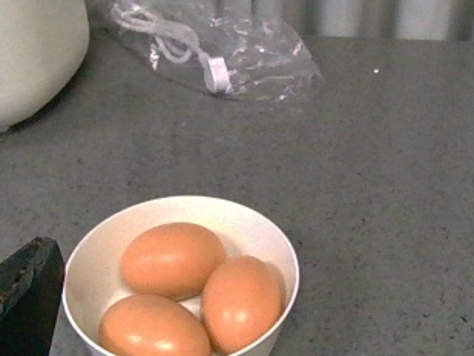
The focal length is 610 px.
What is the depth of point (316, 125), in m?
0.534
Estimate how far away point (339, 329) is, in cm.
33.9
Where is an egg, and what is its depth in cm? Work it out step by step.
Position in the image: (243, 290)
Edges: (203, 319), (280, 281)
Size in pixels = √((280 - 203)² + (319 - 281)²) = 86 px
Real size ≈ 4.4 cm
Depth = focal length × real size / size in pixels = 610 × 4.4 / 86 = 31.2 cm
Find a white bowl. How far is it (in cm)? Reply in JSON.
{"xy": [92, 283], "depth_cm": 32.8}
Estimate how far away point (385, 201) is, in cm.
44.0
